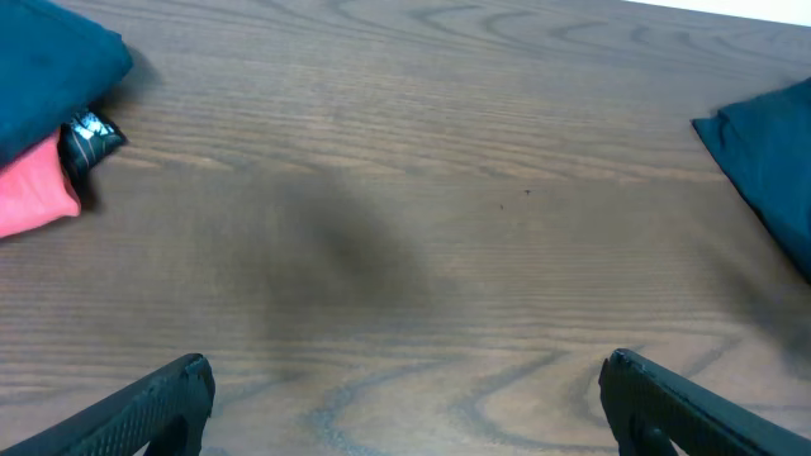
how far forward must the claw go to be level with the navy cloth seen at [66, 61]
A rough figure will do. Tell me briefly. 255 mm.
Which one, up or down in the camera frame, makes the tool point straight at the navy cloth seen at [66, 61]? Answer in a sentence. Move up in the image.
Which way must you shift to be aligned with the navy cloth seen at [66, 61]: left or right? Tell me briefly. Left, I think.
